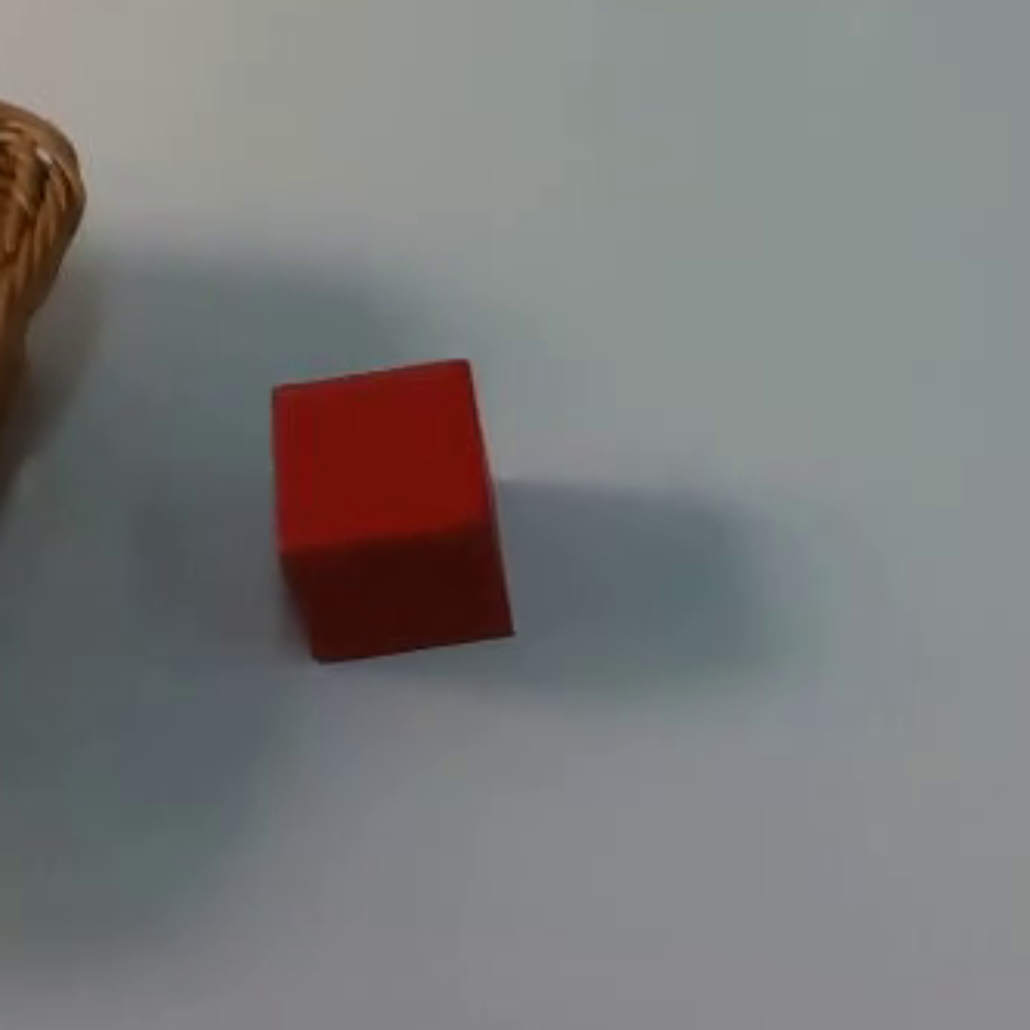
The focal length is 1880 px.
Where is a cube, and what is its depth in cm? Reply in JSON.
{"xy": [385, 508], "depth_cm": 42.3}
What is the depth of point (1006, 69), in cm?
57.7
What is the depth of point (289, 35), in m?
0.621
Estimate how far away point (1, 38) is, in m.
0.633
